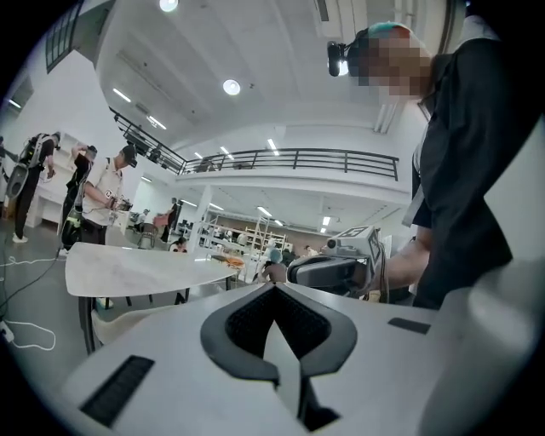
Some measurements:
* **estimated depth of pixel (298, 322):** 7 cm.
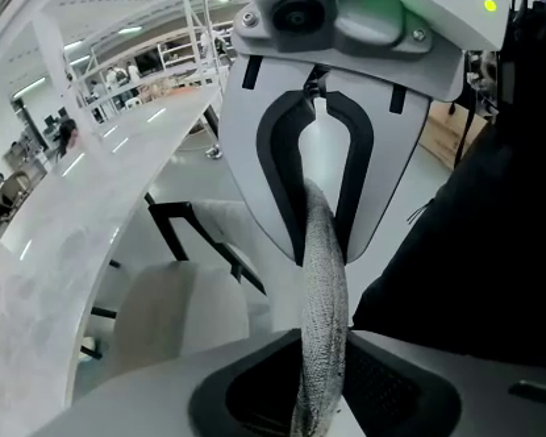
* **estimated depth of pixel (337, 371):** 8 cm.
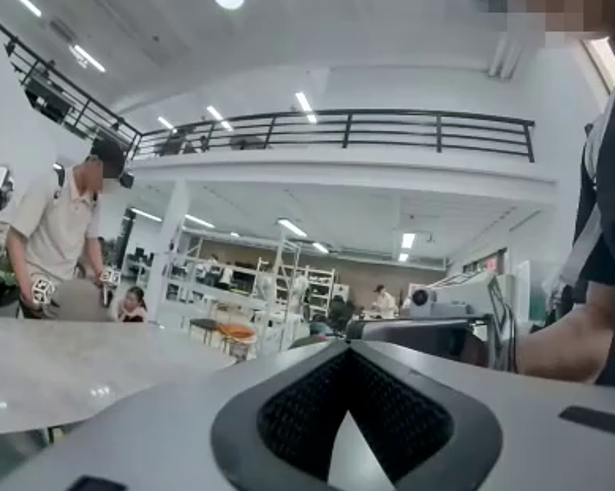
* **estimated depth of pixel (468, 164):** 222 cm.
